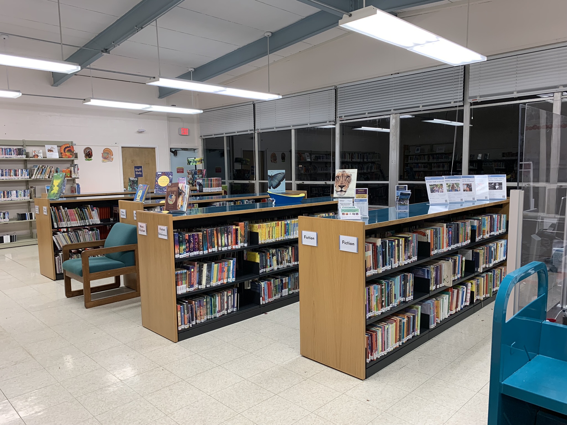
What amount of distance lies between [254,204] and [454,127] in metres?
3.85

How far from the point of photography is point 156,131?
11.1 meters

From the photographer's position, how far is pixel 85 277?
14.8 feet

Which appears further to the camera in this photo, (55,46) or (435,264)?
(55,46)

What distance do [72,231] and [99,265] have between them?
1925mm

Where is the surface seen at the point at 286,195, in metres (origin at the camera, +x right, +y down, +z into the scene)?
(0.04, -0.21, 4.76)

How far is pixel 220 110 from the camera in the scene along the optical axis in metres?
10.8

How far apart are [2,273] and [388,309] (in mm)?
6265

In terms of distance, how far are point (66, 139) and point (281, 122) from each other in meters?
5.31

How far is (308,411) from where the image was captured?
2.55m

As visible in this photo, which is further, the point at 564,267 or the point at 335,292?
the point at 335,292

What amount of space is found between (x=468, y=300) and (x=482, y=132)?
124 inches

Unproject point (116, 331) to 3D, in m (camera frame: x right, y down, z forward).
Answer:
(-1.70, 1.22, 3.95)

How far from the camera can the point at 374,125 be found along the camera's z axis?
7.47 m

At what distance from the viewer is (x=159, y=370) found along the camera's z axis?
312cm

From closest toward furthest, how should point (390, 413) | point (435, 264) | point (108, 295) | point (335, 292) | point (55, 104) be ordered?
point (390, 413) → point (335, 292) → point (435, 264) → point (108, 295) → point (55, 104)

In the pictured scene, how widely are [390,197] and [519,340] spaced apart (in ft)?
18.6

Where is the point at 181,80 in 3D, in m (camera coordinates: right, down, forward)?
(-1.48, -1.92, 5.61)

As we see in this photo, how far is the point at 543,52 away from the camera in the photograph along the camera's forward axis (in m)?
5.41

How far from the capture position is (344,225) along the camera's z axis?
2889 millimetres

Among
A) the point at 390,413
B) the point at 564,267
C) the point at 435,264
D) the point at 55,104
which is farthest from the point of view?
the point at 55,104

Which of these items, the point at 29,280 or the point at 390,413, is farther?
the point at 29,280

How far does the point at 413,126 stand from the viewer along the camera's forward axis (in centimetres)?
695
